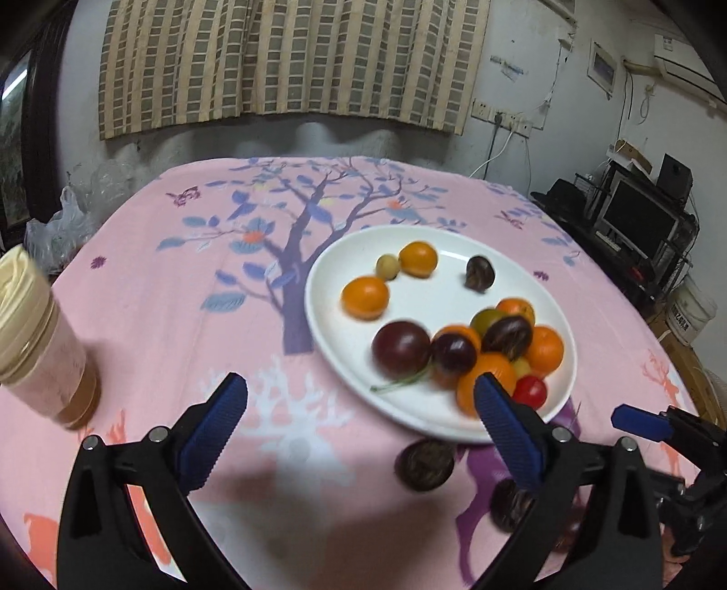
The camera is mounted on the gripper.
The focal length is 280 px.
The image puts the surface at [131, 282] at a depth of 0.23 meters.
The surface at [477, 207] appears at a camera distance of 0.51 meters.
The z-distance from the camera to the surface at [501, 140] is 0.98 meters.
The straight-line distance between the surface at [477, 207] and the surface at [183, 172] is 0.61 meters.
From where the picture was taken, the surface at [183, 172] is about 0.45 meters away.
Looking through the camera, the surface at [211, 353] is about 0.19 meters away.
The segment joining the surface at [509, 233] and the surface at [501, 140] has a length of 0.88 meters.
Seen from the camera, the surface at [509, 233] lies at a depth of 0.44 meters.
